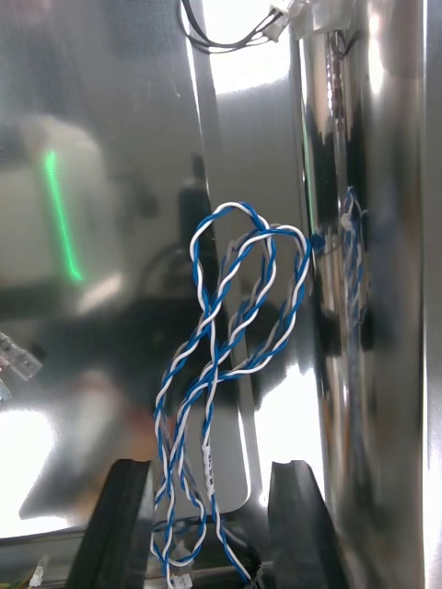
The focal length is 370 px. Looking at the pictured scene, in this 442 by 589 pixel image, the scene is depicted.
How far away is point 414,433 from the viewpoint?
98 mm

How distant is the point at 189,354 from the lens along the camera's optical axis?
0.401ft

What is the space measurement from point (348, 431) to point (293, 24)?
0.411 feet

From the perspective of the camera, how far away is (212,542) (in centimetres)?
14.1

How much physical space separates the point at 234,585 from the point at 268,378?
90 millimetres

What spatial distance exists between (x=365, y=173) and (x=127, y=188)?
6.7 centimetres

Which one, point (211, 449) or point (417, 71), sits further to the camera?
point (211, 449)

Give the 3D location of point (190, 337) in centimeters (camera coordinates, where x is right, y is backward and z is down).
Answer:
(-0.8, -12.1, 1.4)

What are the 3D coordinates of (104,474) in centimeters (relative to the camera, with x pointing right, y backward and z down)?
(-4.0, -13.4, 6.7)

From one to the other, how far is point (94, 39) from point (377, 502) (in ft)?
0.55

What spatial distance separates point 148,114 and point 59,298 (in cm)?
6.3

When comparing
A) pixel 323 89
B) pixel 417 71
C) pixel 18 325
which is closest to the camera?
pixel 417 71

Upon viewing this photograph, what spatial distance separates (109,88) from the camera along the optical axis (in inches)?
4.03

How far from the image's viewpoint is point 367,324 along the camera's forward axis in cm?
10.6

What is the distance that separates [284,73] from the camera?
101 millimetres

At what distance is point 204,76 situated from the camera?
0.10 meters

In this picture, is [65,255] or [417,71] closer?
[417,71]

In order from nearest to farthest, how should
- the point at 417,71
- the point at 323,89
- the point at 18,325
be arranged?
the point at 417,71
the point at 323,89
the point at 18,325

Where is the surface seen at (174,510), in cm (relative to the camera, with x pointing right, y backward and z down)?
(-1.5, -13.7, 8.2)

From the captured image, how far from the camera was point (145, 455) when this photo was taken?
13.2cm

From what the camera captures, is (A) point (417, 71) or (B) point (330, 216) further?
(B) point (330, 216)

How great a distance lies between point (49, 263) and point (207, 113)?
0.07 meters

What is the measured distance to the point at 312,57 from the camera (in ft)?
0.32
